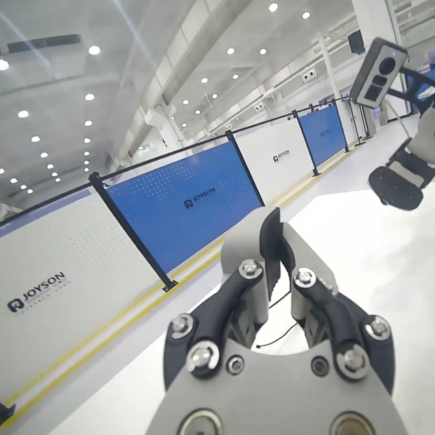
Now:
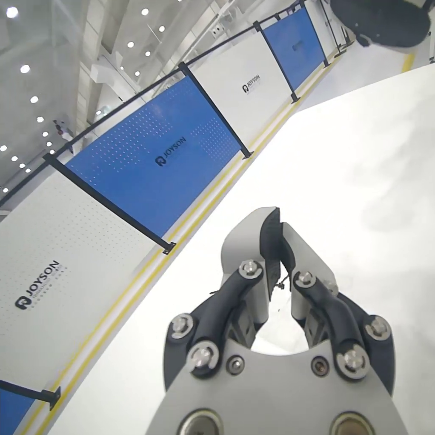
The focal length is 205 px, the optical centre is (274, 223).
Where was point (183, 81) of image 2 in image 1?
[226, 144]
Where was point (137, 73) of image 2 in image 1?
[184, 125]
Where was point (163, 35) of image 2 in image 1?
[214, 101]
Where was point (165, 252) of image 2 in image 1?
[165, 289]
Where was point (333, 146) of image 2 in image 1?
[350, 233]
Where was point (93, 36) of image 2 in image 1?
[156, 88]
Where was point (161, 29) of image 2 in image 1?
[214, 96]
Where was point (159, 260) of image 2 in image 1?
[157, 295]
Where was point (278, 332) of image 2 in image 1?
hidden
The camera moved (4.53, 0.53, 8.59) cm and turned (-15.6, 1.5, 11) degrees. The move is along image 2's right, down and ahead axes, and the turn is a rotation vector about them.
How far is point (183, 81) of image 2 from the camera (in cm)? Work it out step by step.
In image 1: (226, 144)
Lens distortion: too large to triangulate
Estimated depth ≈ 197.9 cm
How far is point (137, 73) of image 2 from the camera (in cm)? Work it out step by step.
In image 1: (184, 125)
Lens distortion: too large to triangulate
Estimated depth ≈ 393.0 cm
